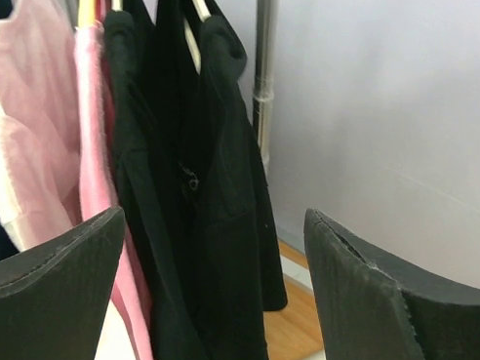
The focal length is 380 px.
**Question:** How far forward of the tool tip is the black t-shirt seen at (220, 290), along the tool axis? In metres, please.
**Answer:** 0.037

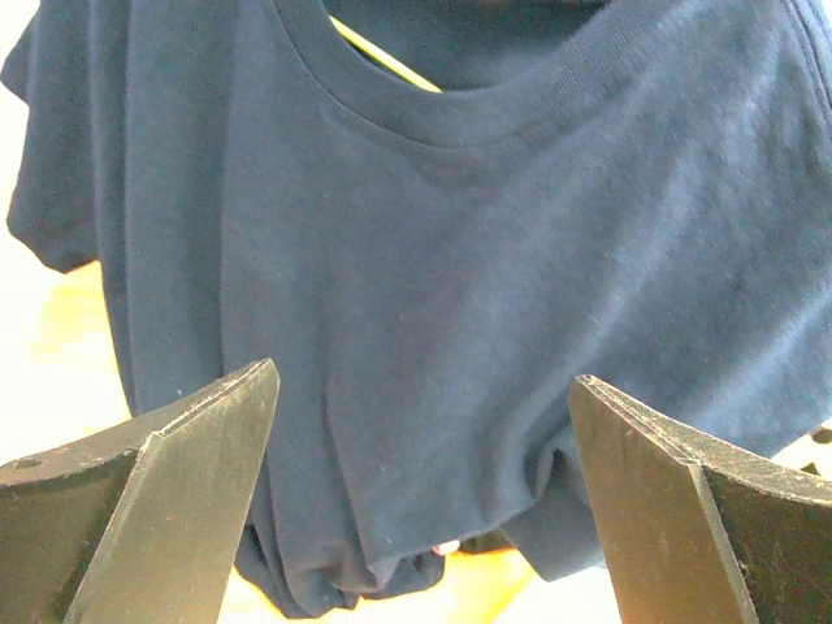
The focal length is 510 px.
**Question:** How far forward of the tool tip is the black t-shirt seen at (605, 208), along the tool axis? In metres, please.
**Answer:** 0.063

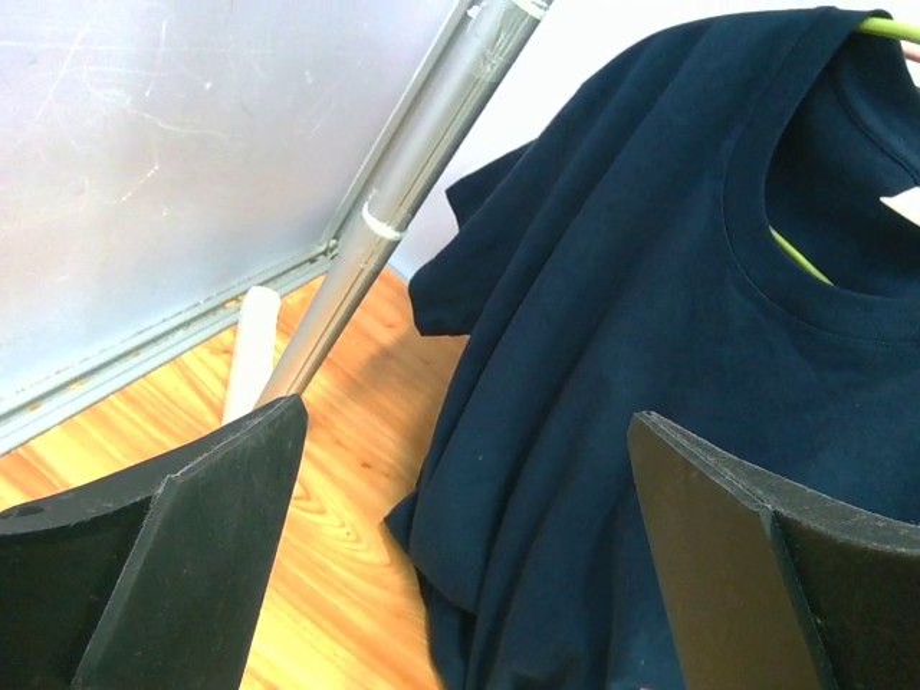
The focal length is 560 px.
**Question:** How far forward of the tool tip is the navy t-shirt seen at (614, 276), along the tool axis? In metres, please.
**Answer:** 0.182

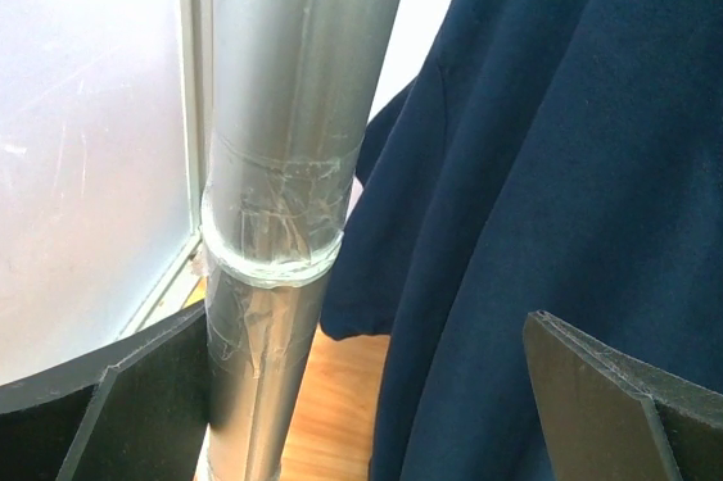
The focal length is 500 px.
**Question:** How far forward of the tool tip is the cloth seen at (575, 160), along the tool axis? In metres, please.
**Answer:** 0.082

